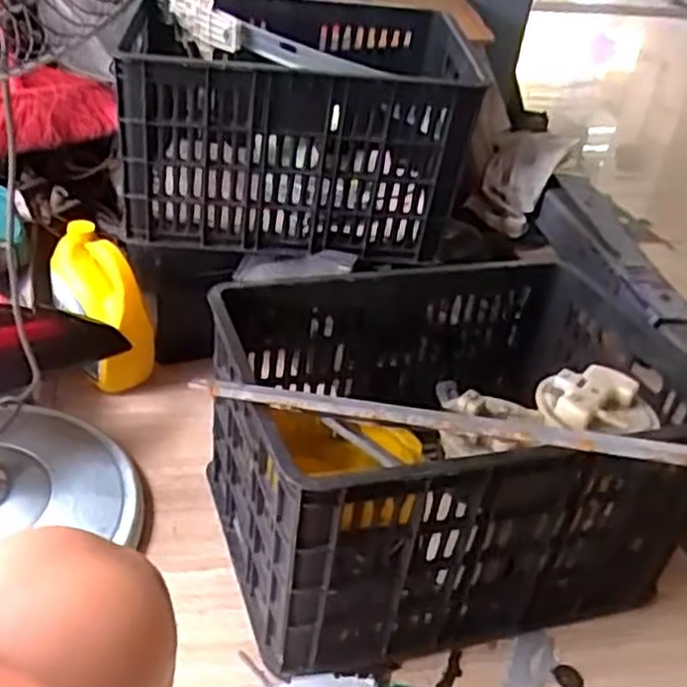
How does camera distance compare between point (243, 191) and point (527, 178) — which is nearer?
point (243, 191)

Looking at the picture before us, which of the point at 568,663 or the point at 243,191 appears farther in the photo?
the point at 243,191

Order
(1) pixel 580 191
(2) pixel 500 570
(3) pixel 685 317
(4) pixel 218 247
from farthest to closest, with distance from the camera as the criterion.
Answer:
1. (1) pixel 580 191
2. (3) pixel 685 317
3. (4) pixel 218 247
4. (2) pixel 500 570

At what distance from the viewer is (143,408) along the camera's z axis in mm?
1093

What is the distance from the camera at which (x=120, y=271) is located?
1064 mm

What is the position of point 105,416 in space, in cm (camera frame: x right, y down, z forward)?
(-34.4, 10.5, 107.5)

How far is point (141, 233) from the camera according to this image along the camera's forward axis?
1.05 m

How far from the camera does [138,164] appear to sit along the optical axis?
97.4 centimetres

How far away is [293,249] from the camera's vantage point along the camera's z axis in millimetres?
1088

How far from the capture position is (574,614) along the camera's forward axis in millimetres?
893

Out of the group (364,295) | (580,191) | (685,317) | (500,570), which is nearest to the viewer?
(500,570)

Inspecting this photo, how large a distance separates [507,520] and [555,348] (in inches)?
14.27

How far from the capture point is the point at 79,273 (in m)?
1.07

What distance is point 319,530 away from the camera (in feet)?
2.17

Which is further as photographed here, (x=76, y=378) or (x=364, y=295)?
(x=76, y=378)

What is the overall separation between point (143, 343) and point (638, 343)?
2.163 feet

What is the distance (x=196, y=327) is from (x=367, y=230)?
0.35m

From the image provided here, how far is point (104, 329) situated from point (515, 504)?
22.23 inches

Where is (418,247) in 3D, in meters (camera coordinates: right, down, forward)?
(0.107, -0.140, 1.126)

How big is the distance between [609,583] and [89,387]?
0.73 meters

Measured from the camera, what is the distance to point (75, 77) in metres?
1.27

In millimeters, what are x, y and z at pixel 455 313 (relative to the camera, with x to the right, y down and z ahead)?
(156, -44, 1096)

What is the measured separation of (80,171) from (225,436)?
721 mm
